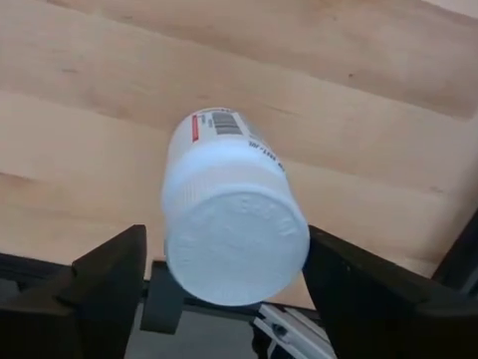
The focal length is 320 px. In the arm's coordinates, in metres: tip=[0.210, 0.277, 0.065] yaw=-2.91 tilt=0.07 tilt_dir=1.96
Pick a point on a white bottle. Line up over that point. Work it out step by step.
White bottle: at (234, 224)
Going straight down, the gripper lands at: (227, 237)
Gap right in the image ≈ 0.000 m
Gap up in the image ≈ 0.016 m
Image right, in the arm's axes = (cos(yaw), sin(yaw)) = (cos(-2.91), sin(-2.91)) = (-0.973, -0.230)
Image up, in the arm's axes = (-sin(yaw), cos(yaw)) = (0.230, -0.973)
Move = gap right × image right + gap up × image up = 0.000 × (-0.973, -0.230) + 0.016 × (0.230, -0.973) = (0.004, -0.016) m
Goal = tip + move = (0.210, 0.277) + (0.004, -0.016) = (0.214, 0.261) m
Length of the move = √(0.004² + (-0.016)²) = 0.016 m
Lined up before moving (within 0.02 m)? 0.016 < 0.02, so yes
